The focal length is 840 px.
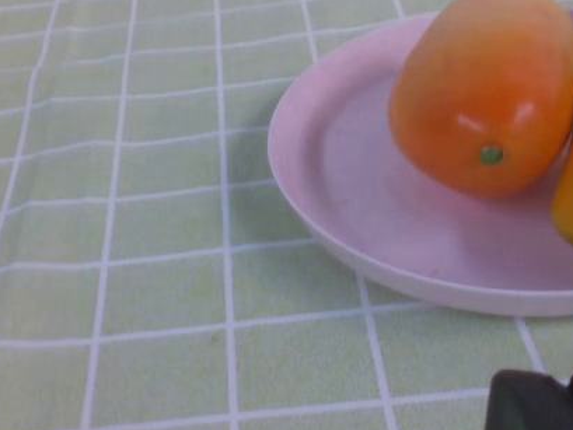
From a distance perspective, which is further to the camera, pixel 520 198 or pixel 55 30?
pixel 55 30

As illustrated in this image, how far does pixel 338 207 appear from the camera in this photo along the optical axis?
1.092 ft

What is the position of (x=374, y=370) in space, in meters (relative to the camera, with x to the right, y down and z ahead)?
(0.028, 0.050, 0.273)

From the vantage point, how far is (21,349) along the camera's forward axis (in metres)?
0.294

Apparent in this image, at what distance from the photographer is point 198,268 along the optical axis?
318 mm

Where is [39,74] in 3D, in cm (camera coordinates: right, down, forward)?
(-13.0, -7.4, 44.3)

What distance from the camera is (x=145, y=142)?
1.268 feet

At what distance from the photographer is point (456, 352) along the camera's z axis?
0.906 ft

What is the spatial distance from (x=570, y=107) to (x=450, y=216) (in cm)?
5.8

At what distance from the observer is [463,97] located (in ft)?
0.937

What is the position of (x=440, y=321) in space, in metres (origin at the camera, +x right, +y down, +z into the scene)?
(0.051, 0.036, 0.287)

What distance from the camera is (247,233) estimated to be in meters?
0.331

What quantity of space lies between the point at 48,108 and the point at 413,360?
9.26 inches

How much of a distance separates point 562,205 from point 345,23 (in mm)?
207

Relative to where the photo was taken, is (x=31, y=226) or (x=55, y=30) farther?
(x=55, y=30)

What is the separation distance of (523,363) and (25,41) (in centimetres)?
33.3

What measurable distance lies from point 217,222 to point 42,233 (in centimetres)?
7.3

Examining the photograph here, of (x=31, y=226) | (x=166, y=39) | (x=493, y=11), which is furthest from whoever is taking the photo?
(x=166, y=39)

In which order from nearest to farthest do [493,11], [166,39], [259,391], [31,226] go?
1. [259,391]
2. [493,11]
3. [31,226]
4. [166,39]

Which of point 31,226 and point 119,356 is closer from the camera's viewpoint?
point 119,356

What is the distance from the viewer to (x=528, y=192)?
1.065ft

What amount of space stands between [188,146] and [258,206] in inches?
2.24

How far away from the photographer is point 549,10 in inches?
12.52
